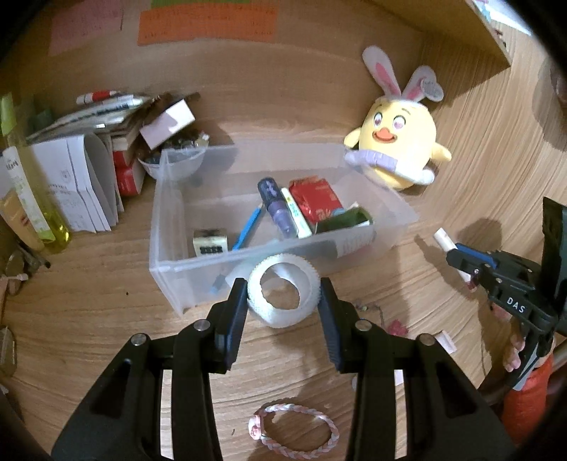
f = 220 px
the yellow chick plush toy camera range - 304 mm
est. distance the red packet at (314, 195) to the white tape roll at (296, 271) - 180 mm
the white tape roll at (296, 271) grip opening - 38 mm
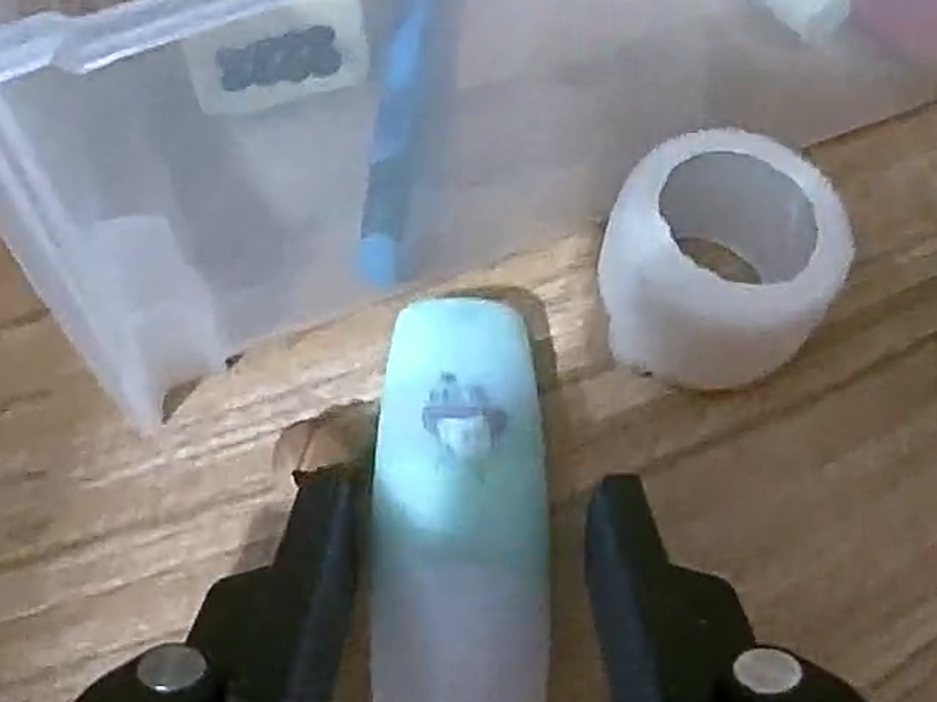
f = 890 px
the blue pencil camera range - 100 mm
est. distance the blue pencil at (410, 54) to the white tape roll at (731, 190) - 70 mm
